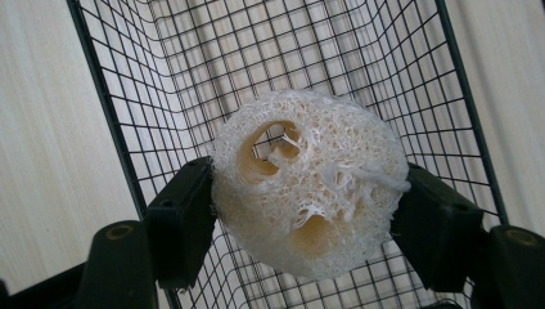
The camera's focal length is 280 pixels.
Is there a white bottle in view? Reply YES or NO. NO
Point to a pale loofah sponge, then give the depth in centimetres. column 309, row 193, 7.3 cm
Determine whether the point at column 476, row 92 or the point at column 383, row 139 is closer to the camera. the point at column 383, row 139
